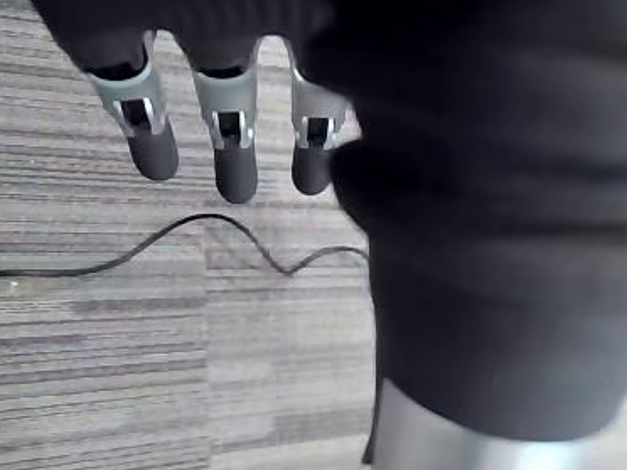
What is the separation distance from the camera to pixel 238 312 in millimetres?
632

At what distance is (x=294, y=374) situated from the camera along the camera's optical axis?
2.104 feet

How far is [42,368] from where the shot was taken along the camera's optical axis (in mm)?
547

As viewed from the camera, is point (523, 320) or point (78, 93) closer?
point (523, 320)

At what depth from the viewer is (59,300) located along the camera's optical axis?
0.570 m

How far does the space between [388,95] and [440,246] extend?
0.064 feet

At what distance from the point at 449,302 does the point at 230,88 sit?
0.339 ft

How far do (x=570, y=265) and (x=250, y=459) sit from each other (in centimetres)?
62.2

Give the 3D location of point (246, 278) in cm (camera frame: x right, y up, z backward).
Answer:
(-8.5, -5.6, -64.0)

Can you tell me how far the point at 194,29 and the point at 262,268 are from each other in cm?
56.4

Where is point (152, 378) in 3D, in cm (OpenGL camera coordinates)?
(-19.3, -17.1, -59.2)

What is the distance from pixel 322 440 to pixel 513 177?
64.6cm

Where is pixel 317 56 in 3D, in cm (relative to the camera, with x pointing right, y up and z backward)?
(0.0, 2.5, -7.3)

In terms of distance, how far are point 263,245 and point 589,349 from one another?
0.587m

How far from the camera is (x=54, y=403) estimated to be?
546mm

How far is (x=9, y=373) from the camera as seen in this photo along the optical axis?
0.532 m

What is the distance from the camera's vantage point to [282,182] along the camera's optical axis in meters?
0.643

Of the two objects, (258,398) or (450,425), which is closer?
(450,425)

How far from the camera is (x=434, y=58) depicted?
5.7 cm

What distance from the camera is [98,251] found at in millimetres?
592

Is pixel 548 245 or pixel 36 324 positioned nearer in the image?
pixel 548 245
